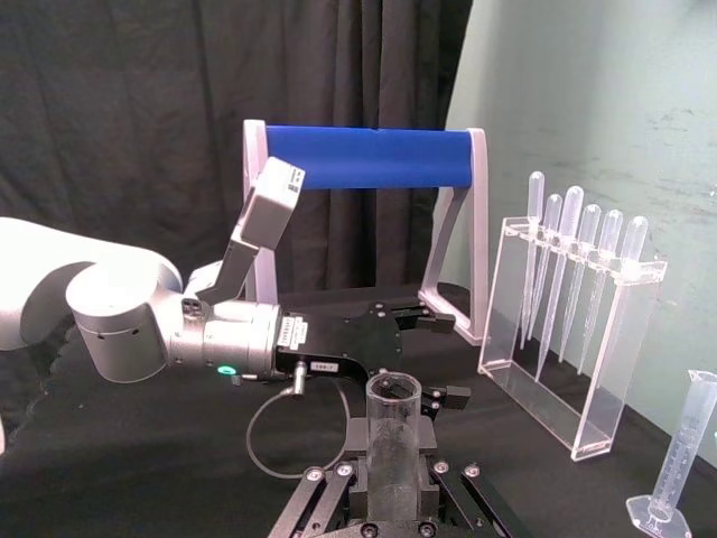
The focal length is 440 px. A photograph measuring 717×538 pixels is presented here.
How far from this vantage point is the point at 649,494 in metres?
0.373

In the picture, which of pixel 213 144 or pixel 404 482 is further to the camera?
pixel 213 144

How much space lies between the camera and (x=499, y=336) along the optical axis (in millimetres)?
540

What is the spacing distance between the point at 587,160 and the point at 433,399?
2.453 feet

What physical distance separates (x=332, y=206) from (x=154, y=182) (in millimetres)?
455

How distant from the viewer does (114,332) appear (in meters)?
0.305

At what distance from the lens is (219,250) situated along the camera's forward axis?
1185 mm

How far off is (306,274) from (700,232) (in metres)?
0.823

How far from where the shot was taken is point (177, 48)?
3.306 ft

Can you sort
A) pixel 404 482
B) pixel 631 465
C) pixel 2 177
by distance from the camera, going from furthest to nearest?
pixel 2 177
pixel 631 465
pixel 404 482

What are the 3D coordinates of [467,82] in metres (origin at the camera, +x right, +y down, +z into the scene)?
(0.305, -0.563, 1.275)

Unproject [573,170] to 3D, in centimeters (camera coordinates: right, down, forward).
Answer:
(43.6, -21.9, 91.0)

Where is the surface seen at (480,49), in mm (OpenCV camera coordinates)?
(321, -620, 1200)

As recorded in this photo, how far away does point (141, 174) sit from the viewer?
108.2 cm

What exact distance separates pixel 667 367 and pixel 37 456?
877mm

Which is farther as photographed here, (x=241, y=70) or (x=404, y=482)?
(x=241, y=70)

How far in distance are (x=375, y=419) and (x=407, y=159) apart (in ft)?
1.441

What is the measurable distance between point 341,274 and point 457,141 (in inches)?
22.95

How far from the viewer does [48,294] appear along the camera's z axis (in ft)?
1.047

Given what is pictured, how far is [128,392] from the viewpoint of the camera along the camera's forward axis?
48.3 centimetres

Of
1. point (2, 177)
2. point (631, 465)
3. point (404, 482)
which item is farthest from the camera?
point (2, 177)

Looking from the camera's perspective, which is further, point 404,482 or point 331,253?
point 331,253

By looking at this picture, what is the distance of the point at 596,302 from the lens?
1.331 feet
